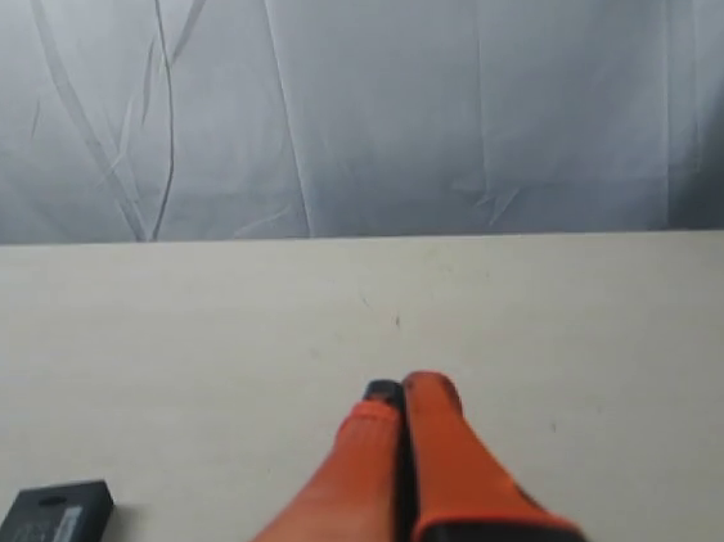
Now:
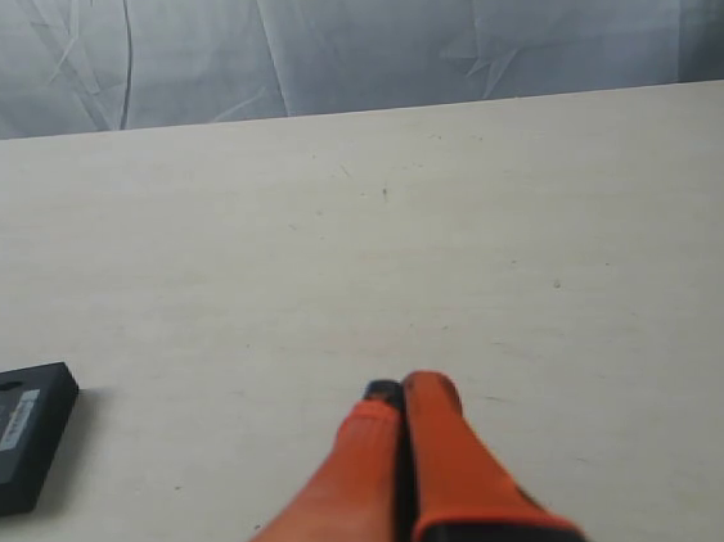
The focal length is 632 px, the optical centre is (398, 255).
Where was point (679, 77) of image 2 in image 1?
[668, 225]
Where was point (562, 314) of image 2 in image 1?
[552, 458]
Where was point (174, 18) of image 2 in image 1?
[215, 143]
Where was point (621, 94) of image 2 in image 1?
[614, 238]
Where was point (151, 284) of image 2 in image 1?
[181, 404]
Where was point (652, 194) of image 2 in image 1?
[638, 342]
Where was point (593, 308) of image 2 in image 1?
[580, 455]
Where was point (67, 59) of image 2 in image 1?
[113, 171]
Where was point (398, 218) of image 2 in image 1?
[407, 350]
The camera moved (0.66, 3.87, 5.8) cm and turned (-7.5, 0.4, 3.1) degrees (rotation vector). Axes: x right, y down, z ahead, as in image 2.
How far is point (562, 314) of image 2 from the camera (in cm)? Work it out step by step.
Same point in image 1: (552, 458)
Lens distortion: small
Without the rotation = (552, 458) rotated by (7.5, -0.4, -3.1) degrees = (551, 362)
Disparity in y = 362 - 314 = 48 px
Pixels from centre = 362 - 255 = 107 px
Depth = (focal length · move down - pixels from centre · move ahead) / disparity = (632 · 3.87 - 107 · 5.8) / 48 = (2445.84 - 620.6) / 48 = 1825.24 / 48 = 38.0 cm
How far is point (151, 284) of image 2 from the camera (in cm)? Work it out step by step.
Same point in image 1: (181, 404)
Lens distortion: small
Without the rotation = (181, 404) rotated by (7.5, -0.4, -3.1) degrees = (187, 330)
Disparity in y = 330 - 284 = 46 px
Pixels from centre = 330 - 255 = 75 px
Depth = (focal length · move down - pixels from centre · move ahead) / disparity = (632 · 3.87 - 75 · 5.8) / 46 = (2445.84 - 435) / 46 = 2010.84 / 46 = 43.7 cm
